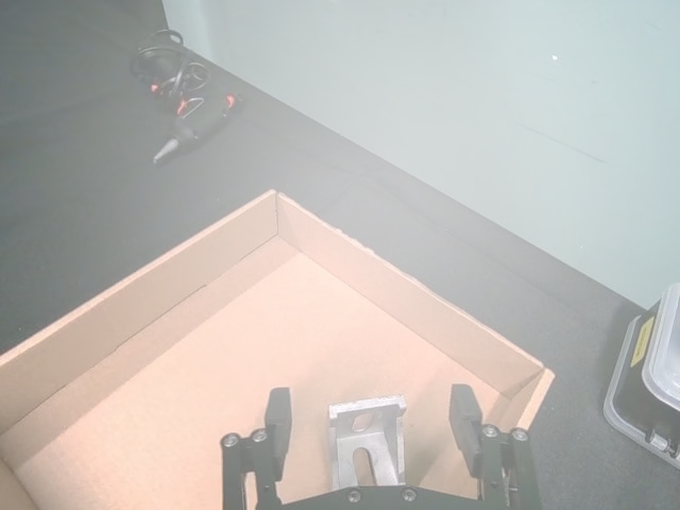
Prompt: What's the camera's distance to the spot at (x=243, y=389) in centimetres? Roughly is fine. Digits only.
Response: 23

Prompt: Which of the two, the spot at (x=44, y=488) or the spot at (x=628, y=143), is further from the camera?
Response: spot at (x=628, y=143)

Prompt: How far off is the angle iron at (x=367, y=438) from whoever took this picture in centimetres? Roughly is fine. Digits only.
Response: 21

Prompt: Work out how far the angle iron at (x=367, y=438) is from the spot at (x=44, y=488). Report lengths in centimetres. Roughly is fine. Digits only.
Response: 15

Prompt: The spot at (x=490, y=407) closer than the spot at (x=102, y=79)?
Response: Yep.

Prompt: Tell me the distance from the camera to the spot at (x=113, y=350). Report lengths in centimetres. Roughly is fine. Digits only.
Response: 23

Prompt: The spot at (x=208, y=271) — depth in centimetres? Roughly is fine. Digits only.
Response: 27

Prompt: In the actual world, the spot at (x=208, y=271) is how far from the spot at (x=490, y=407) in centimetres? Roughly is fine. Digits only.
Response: 19

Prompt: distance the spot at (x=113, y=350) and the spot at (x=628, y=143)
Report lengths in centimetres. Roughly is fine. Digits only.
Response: 56

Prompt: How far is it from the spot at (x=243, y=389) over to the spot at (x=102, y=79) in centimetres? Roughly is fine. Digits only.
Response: 39

